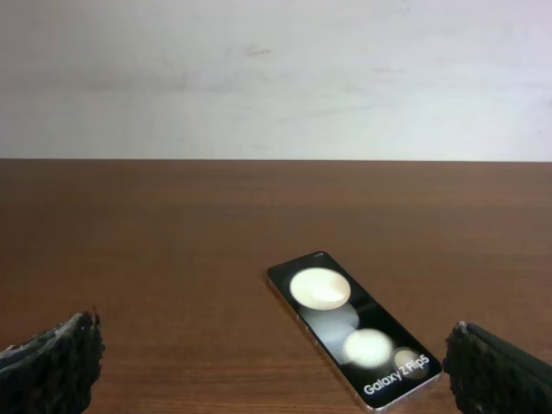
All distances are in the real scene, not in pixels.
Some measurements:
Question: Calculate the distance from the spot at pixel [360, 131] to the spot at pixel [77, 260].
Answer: 44.0 centimeters

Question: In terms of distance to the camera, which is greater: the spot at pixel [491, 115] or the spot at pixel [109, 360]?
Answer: the spot at pixel [491, 115]

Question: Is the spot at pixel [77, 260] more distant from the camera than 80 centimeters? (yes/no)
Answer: no

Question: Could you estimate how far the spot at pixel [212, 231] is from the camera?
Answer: 44.9 centimeters

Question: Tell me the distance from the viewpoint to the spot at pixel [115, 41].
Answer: 54.7 centimeters

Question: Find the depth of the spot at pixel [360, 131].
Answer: 60.1 centimeters

